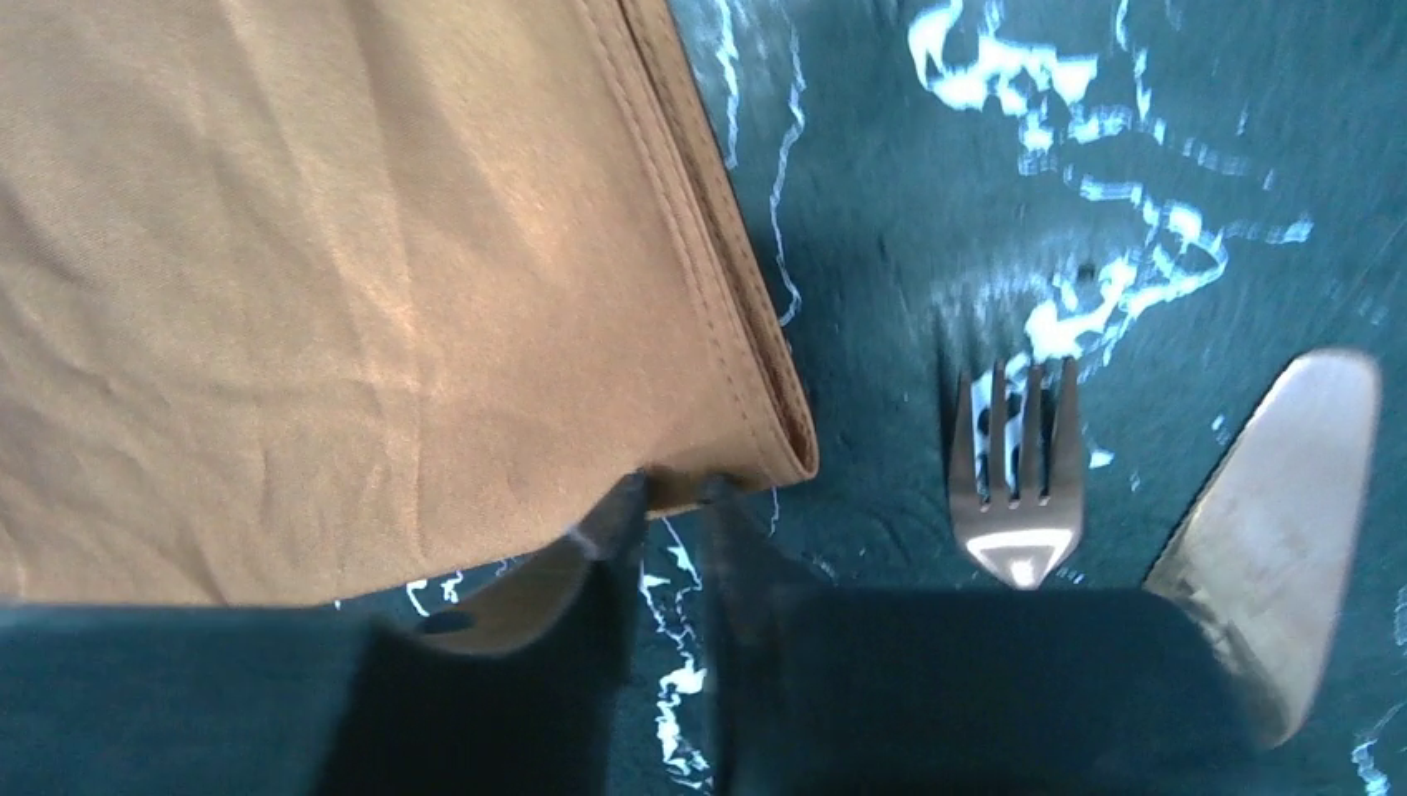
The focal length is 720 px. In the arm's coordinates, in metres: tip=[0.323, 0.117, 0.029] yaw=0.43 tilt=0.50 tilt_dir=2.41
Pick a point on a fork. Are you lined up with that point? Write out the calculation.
Fork: pixel (1017, 526)
Spot straight below the gripper: (679, 463)
Offset right in the picture ≈ 0.074 m
Offset up in the picture ≈ -0.011 m
Picture right, in the arm's axes = (cos(yaw), sin(yaw)) = (cos(0.43), sin(0.43)) = (0.909, 0.417)
Picture up, in the arm's axes = (-sin(yaw), cos(yaw)) = (-0.417, 0.909)
Move = offset right · picture right + offset up · picture up = 0.074 · (0.909, 0.417) + (-0.011) · (-0.417, 0.909) = (0.072, 0.021) m
Target = tip + move = (0.323, 0.117) + (0.072, 0.021) = (0.395, 0.138) m
Distance to move = √(0.072² + 0.021²) = 0.075 m
Lined up (within 0.02 m)? 0.075 ≥ 0.02, so no
